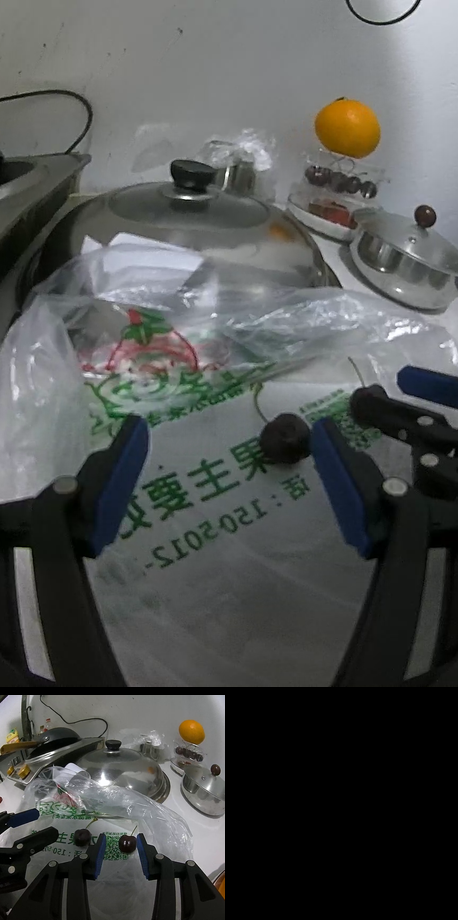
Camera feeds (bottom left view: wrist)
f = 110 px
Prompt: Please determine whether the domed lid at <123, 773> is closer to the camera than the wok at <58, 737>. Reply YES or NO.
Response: YES

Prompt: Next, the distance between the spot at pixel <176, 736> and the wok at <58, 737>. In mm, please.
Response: 517 mm

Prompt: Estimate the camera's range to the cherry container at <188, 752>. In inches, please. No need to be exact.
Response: 10 in

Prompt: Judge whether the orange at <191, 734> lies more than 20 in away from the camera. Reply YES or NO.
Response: NO

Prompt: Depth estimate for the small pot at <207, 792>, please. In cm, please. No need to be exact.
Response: 14 cm

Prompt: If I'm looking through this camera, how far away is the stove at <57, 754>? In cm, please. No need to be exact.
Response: 27 cm

